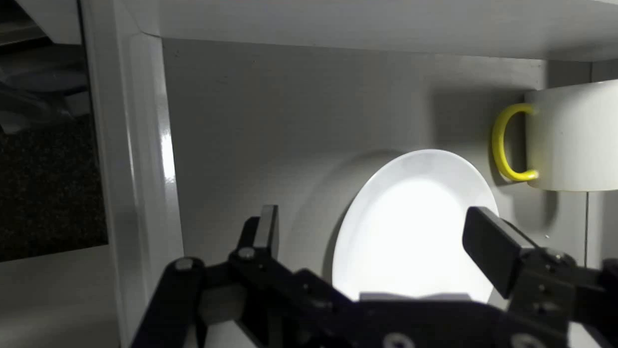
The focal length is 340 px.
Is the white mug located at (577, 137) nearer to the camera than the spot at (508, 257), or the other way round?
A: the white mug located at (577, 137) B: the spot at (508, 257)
B

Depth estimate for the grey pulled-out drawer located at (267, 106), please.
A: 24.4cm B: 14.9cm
A

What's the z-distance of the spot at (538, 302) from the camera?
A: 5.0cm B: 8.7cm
B

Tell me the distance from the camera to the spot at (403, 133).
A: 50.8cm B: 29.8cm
B

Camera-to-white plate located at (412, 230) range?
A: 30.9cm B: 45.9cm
A

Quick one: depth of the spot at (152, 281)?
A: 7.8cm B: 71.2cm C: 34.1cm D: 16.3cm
D

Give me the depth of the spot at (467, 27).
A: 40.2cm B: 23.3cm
B

